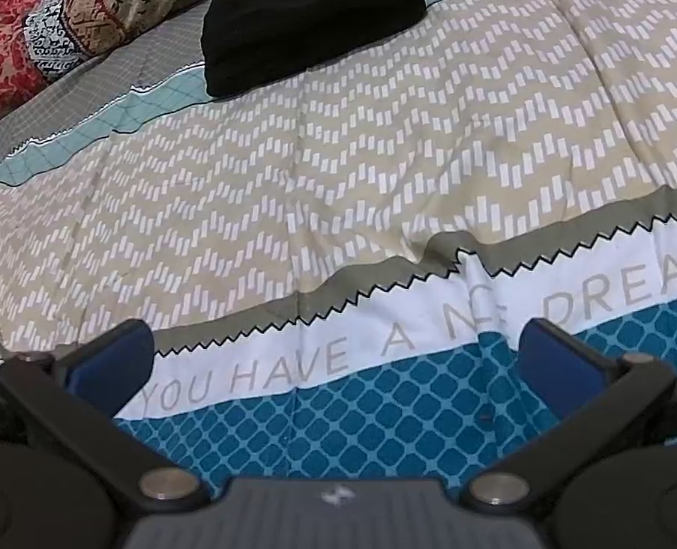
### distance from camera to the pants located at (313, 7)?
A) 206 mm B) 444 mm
B

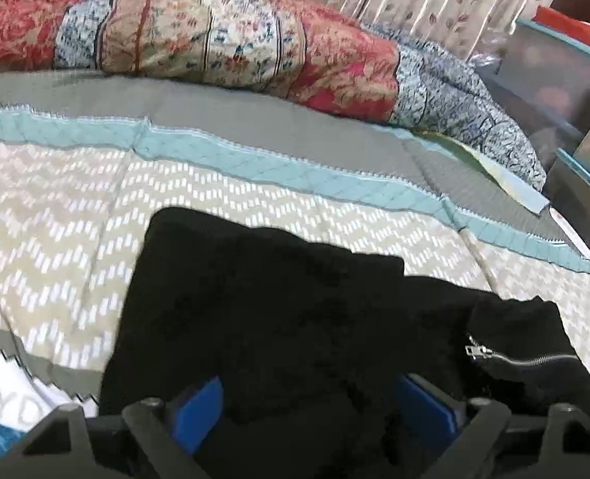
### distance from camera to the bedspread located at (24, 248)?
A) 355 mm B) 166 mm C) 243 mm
C

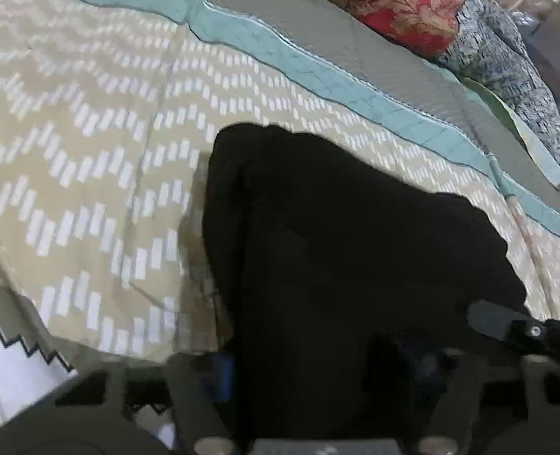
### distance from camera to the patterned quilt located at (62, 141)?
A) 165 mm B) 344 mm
A

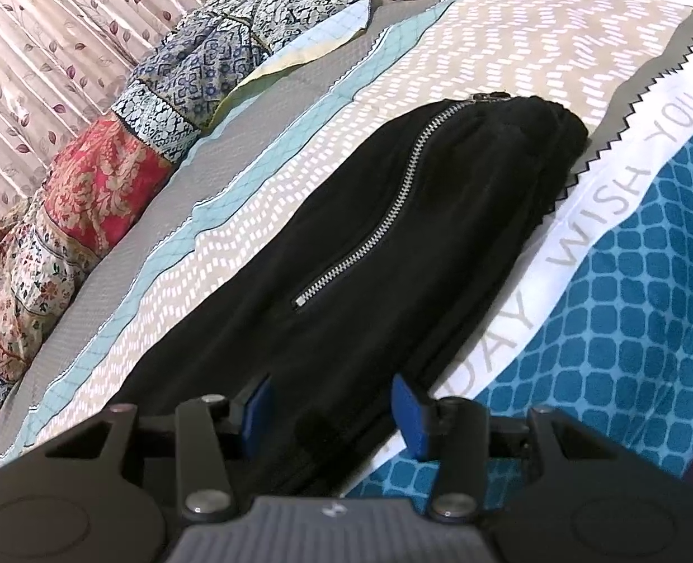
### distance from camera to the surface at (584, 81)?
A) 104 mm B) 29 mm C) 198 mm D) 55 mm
C

